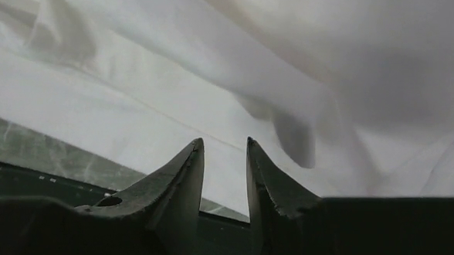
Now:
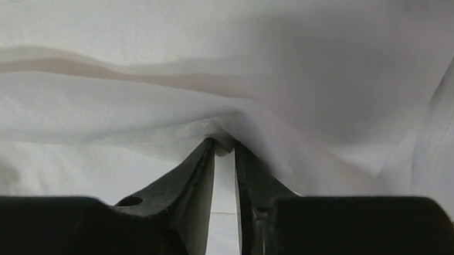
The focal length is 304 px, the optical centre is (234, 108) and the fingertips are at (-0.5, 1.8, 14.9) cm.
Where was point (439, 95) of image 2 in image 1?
out of view
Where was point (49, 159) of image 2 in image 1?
[128, 50]
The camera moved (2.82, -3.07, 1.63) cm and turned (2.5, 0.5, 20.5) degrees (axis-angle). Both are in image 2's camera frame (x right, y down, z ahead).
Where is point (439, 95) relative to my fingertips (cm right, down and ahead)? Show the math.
Match in image 1: out of view, so can't triangulate
Depth by eye ≈ 13.7 cm
Right of the camera = (x - centre x) * depth / focal length = (439 - 234) * 13.7 / 304 = 9.2 cm
Down from the camera = (y - centre y) * depth / focal length = (95 - 108) * 13.7 / 304 = -0.6 cm
From the fingertips = (right, down, depth) - fingertips = (9.2, -0.6, 13.7) - (-0.5, 1.8, 14.9) = (9.7, -2.4, -1.2) cm
Between the fingers? no
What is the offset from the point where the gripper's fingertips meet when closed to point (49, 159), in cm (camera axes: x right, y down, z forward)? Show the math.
Match in image 1: (128, 50)
Lens distortion: small
Without the rotation = (128, 50) rotated by (-2.5, -0.5, -20.5) degrees = (114, 104)
Parallax in x = 114 - 49 = 65 px
Pixels from centre = 114 - 234 = -120 px
Depth = (focal length * move right - pixels from centre * move ahead) / parallax = (304 * 2.82 - (-120) * 1.63) / 65 = (857.28 - (-195.6)) / 65 = 1052.88 / 65 = 16.2 cm
Right of the camera = (x - centre x) * depth / focal length = (49 - 234) * 16.2 / 304 = -9.9 cm
Down from the camera = (y - centre y) * depth / focal length = (159 - 108) * 16.2 / 304 = 2.7 cm
From the fingertips = (right, down, depth) - fingertips = (-9.9, 2.7, 16.2) - (-0.5, 1.8, 14.9) = (-9.4, 0.9, 1.3) cm
Between the fingers? no
